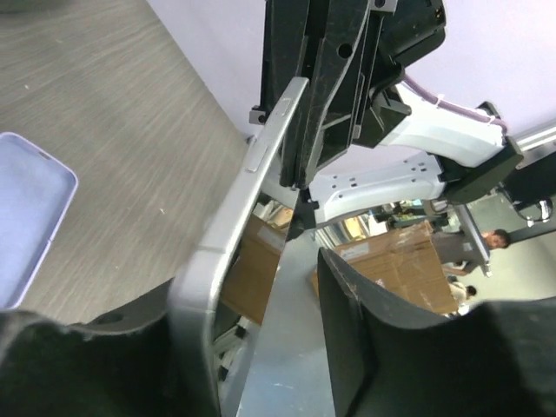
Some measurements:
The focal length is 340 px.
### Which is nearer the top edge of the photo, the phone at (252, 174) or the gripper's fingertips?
the phone at (252, 174)

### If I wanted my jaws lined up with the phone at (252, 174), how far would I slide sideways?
left: 0.4 cm

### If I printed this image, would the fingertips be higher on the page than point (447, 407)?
yes

